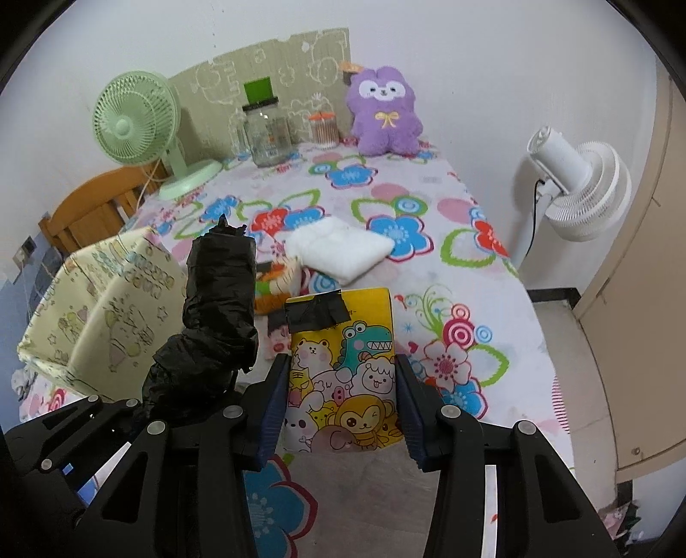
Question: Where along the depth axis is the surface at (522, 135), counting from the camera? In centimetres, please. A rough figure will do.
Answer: 48 cm

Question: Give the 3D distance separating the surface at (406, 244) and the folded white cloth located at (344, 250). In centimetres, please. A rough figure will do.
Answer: 8 cm

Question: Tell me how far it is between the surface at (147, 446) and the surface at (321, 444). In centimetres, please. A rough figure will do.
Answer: 7 cm

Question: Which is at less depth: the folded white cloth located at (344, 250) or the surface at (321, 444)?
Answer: The surface at (321, 444)

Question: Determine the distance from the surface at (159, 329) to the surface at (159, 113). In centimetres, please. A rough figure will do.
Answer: 41 cm

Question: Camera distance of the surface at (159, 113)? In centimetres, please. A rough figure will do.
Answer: 31 cm

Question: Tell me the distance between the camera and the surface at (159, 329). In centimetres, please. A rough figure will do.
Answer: 19 cm

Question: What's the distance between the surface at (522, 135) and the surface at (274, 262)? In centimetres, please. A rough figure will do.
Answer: 70 cm

